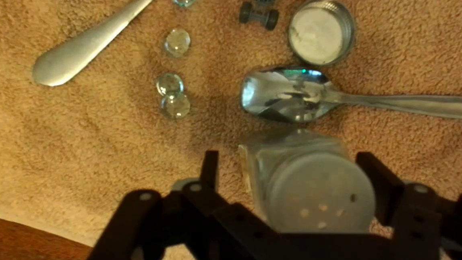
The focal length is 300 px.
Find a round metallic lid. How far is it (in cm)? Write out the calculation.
Position in the image: (320, 200)
Opposite edges: (266, 192), (373, 192)
Size in pixels = 373 - 266 = 107 px
True size ~ 4.0 cm
Depth = focal length * true size / size in pixels = 300 * 4.0 / 107 = 11.2 cm
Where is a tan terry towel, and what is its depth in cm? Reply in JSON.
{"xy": [75, 142], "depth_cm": 20.2}
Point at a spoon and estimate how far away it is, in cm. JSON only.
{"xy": [288, 94], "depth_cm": 20.2}
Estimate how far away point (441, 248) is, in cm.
11.8
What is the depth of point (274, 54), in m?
0.202
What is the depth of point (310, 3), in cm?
19.9
